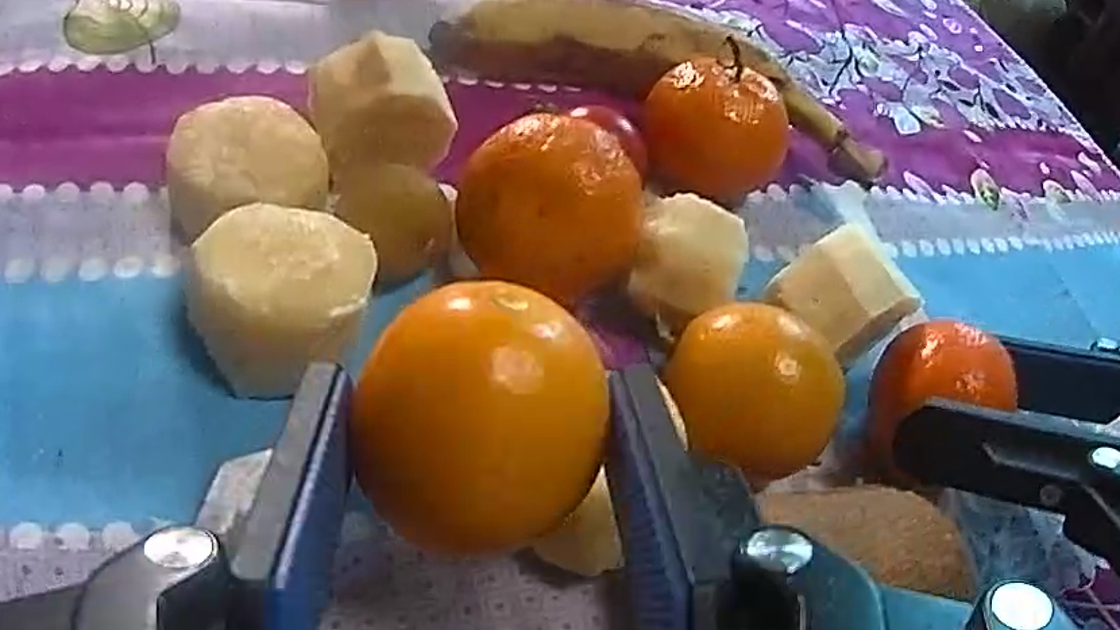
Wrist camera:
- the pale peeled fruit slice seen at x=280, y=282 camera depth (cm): 15.0
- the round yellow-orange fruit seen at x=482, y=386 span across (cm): 3.4
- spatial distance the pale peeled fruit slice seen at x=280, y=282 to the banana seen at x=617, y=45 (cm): 14.4
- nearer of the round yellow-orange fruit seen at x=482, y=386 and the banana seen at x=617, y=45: round yellow-orange fruit
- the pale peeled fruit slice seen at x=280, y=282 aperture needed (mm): 34
